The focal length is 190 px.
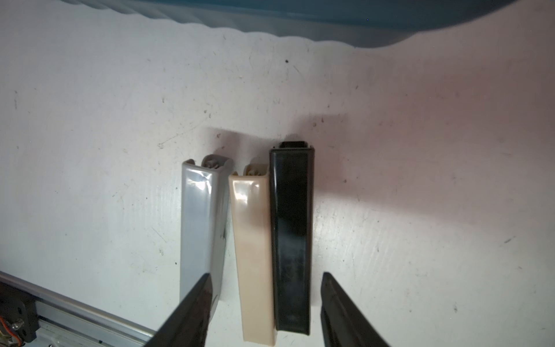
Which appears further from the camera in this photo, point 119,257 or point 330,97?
point 119,257

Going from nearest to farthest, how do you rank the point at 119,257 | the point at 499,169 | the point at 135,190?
the point at 499,169 < the point at 135,190 < the point at 119,257

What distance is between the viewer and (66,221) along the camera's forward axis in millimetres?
213

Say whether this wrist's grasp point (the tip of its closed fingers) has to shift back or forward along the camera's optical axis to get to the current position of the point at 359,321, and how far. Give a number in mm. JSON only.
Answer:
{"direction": "back", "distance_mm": 30}

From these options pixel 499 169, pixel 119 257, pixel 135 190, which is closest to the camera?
pixel 499 169

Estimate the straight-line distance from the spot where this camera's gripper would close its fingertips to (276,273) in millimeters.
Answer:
48

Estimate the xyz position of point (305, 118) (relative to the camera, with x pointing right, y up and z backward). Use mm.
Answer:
(26, 38, -142)

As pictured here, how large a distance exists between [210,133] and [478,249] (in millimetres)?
214

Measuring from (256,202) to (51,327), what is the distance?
14.05 inches

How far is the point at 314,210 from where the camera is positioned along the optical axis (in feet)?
0.513

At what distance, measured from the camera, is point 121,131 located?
0.575ft

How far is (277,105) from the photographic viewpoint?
0.473ft

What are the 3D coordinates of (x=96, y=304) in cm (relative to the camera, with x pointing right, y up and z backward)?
(-20.7, -14.7, -23.3)

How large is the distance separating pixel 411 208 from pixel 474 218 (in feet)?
0.129

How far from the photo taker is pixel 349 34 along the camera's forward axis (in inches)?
4.97

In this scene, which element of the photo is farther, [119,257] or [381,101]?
[119,257]

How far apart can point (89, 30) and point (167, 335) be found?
0.220m

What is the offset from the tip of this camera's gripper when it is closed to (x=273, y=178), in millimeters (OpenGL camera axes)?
(2, 48, -28)

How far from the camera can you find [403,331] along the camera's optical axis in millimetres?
162

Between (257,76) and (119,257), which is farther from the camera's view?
(119,257)

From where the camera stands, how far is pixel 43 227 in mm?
222

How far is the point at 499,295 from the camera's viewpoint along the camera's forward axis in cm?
14.1

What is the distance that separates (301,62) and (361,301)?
0.606ft

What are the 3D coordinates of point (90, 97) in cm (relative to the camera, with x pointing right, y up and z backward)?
(-16.1, 6.4, -17.4)

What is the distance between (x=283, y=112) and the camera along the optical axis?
0.144 metres

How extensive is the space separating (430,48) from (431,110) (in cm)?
3.4

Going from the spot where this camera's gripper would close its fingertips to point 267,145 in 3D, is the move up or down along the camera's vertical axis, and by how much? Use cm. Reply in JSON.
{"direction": "up", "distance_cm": 7.1}
